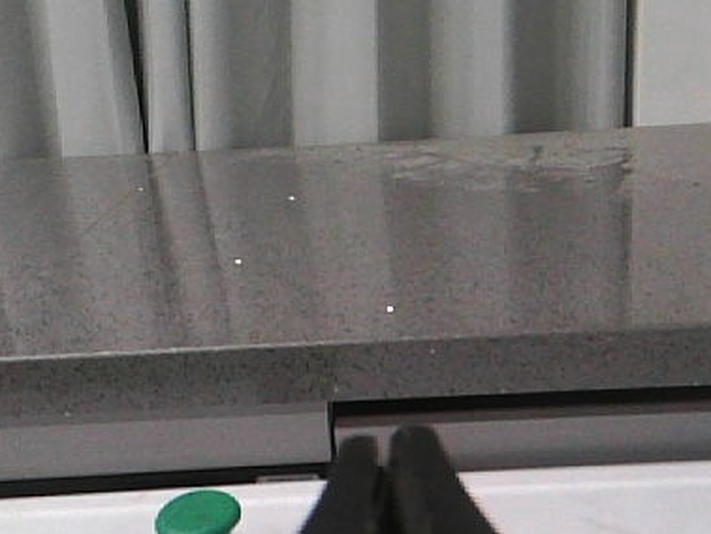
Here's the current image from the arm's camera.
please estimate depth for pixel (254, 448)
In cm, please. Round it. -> 58 cm
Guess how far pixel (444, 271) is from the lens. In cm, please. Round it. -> 66 cm
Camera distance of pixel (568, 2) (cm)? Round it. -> 110 cm
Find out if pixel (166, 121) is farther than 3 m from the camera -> nope
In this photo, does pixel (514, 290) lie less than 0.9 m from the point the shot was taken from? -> yep
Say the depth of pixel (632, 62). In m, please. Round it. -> 1.12 m
